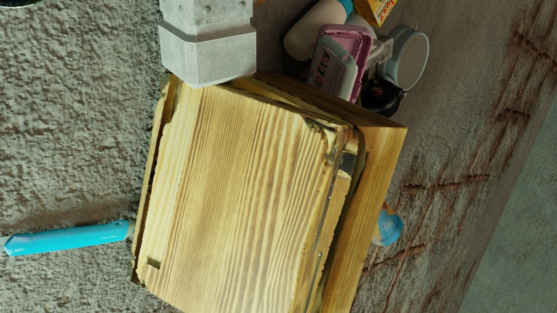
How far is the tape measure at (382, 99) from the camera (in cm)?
83.4
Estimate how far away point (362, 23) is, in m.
0.709
